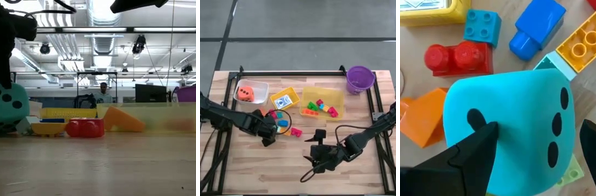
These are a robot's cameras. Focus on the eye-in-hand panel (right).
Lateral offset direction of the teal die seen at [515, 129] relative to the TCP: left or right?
I'm going with left.

